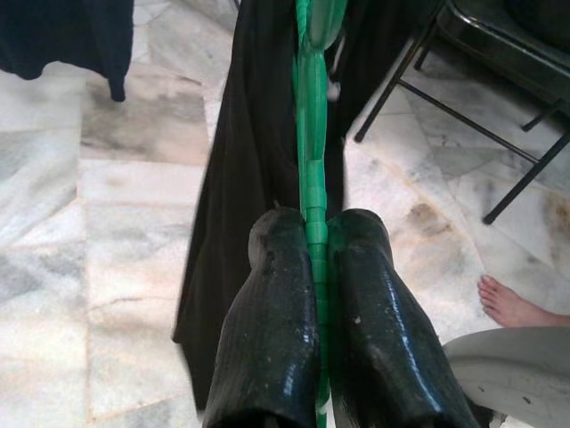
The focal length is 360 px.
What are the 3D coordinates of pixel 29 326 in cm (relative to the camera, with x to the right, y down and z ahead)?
(-46.9, 20.6, 64.8)

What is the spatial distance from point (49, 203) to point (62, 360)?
330 mm

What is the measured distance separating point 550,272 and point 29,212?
123.6 centimetres

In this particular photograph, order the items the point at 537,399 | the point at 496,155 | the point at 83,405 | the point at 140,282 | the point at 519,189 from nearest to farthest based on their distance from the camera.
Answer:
the point at 537,399
the point at 83,405
the point at 140,282
the point at 519,189
the point at 496,155

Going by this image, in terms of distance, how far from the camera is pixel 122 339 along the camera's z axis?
667mm

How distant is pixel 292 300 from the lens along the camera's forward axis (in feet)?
0.198

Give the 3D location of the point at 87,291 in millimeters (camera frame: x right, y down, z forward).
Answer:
(-387, 150, 693)

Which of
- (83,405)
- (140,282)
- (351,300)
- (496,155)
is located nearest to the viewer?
(351,300)

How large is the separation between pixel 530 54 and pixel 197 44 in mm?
853

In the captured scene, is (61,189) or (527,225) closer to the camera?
(61,189)

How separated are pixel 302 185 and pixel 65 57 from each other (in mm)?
997

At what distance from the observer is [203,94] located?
97.1 centimetres

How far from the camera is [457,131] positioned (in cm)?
106.7

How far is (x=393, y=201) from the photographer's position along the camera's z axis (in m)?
0.916

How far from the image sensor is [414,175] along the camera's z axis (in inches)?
37.95

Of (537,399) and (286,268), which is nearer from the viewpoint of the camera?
(286,268)

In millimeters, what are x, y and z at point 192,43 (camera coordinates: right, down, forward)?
(-277, -513, 1060)

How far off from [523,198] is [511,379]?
88.4 centimetres

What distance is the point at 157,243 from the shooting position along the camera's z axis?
76.1cm

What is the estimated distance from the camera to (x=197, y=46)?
3.470 ft

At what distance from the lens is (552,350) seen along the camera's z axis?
0.881ft

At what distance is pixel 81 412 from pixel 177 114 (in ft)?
2.245

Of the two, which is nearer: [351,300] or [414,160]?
[351,300]
